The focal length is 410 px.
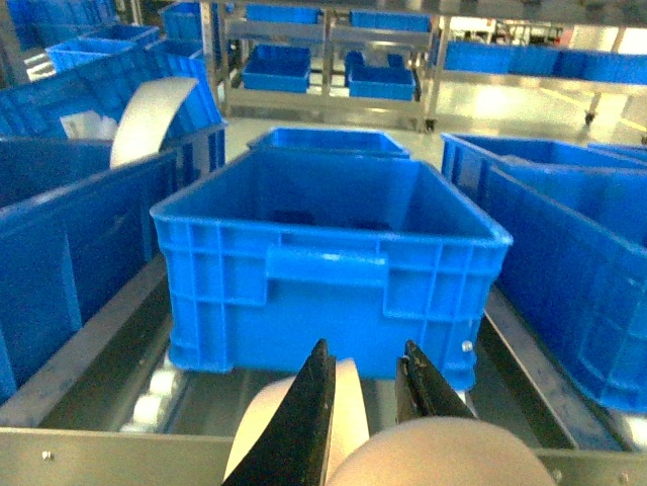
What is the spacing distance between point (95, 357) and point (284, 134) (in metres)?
0.796

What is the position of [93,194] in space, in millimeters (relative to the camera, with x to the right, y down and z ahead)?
(-262, -63, 442)

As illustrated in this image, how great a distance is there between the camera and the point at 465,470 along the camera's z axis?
6.0cm

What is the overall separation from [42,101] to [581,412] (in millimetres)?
928

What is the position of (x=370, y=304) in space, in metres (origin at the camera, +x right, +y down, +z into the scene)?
(0.034, 0.047, 0.367)

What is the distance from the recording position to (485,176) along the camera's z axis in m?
0.771

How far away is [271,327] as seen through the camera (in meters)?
0.383

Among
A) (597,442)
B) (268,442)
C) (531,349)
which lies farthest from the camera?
(531,349)

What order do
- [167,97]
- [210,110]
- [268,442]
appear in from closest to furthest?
[268,442], [167,97], [210,110]

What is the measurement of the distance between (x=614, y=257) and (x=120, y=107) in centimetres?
79.6

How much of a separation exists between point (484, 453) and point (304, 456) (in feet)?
0.091

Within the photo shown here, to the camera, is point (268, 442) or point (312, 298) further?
point (312, 298)

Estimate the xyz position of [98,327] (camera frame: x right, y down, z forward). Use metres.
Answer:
(-0.251, 0.081, 0.432)

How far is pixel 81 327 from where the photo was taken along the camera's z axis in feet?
1.400

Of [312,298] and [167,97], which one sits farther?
[167,97]

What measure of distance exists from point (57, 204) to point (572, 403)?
520mm

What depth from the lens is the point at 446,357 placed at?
384 millimetres

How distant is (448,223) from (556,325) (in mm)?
172

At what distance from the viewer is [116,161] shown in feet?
2.174

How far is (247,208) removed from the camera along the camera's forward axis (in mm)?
672

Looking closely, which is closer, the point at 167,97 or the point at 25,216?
the point at 25,216

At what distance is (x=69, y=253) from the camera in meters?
0.403

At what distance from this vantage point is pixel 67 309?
0.406m
